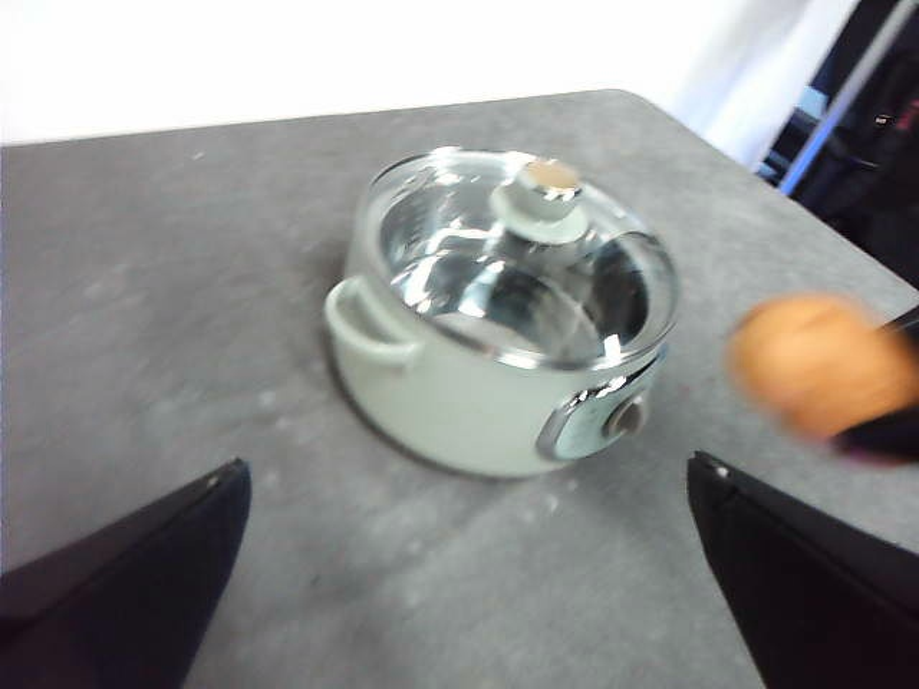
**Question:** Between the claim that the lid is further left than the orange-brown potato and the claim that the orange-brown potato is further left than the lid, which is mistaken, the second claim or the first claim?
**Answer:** The second claim.

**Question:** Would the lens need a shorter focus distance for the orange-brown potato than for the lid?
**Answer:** Yes.

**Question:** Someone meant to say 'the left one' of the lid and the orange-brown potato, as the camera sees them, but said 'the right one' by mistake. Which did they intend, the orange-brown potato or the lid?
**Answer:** The lid.

